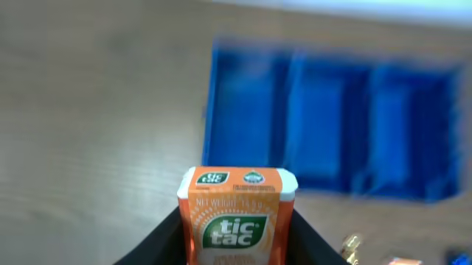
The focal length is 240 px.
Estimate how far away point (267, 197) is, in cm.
6.6
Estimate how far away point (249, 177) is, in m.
0.071
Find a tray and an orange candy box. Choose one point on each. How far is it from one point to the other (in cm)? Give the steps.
Tray: pixel (332, 132), depth ≈ 35.2 cm
Orange candy box: pixel (237, 213), depth ≈ 6.7 cm
Offset in the image plane ≈ 15.1 cm
Depth offset = 35.2 − 6.7 = 28.5 cm
Total distance = √(offset in the image plane² + depth offset²) = √(15.1² + 28.5²) = 32.3 cm
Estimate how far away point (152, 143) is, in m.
0.339
